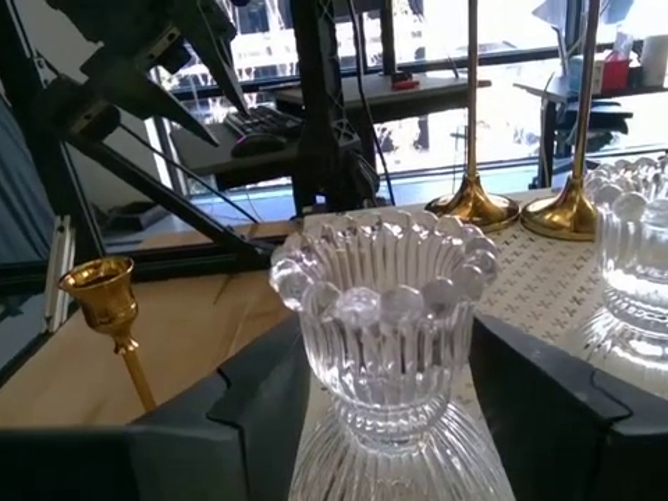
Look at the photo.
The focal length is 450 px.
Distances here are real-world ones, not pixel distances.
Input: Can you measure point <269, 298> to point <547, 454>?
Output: Roughly 0.51 meters.
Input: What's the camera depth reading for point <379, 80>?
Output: Roughly 1.32 meters.
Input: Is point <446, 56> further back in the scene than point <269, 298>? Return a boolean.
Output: True
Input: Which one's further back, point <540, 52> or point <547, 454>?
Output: Point <540, 52>.
